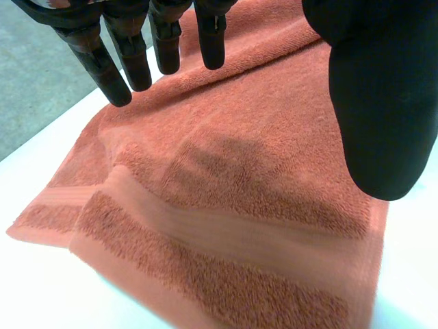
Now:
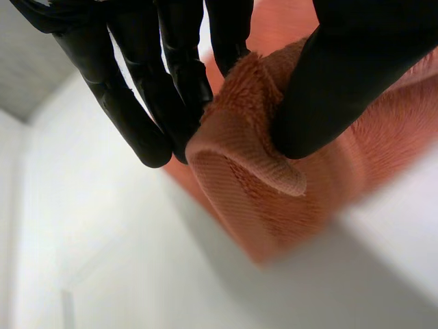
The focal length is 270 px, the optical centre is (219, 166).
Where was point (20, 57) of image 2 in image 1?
out of view
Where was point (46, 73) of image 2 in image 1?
out of view
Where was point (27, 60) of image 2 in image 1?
out of view
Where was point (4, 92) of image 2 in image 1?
out of view
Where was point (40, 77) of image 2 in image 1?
out of view
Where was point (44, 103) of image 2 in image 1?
out of view
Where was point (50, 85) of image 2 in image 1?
out of view
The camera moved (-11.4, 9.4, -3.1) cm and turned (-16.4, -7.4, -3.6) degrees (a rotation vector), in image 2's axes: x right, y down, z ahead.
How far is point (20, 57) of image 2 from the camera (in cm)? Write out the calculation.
Match in image 1: out of view, so can't triangulate
Depth ≈ 56.1 cm
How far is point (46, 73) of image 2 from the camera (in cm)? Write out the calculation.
Match in image 1: out of view, so can't triangulate
Depth ≈ 59.8 cm
